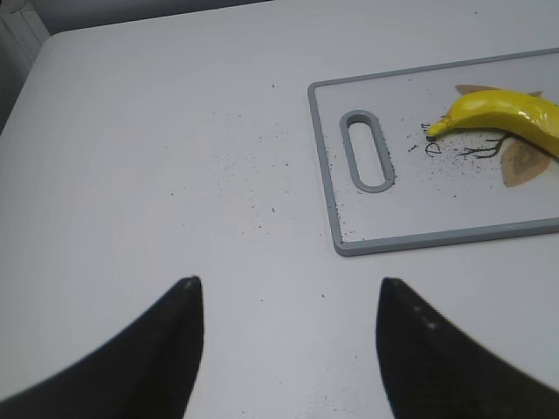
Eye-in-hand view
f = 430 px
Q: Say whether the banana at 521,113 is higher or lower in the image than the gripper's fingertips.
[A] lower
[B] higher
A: [B]
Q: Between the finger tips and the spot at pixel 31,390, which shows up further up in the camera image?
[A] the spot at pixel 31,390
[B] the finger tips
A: [B]
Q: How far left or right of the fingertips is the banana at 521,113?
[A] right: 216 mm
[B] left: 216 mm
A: [A]
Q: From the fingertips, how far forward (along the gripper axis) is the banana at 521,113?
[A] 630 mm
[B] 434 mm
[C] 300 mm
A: [C]
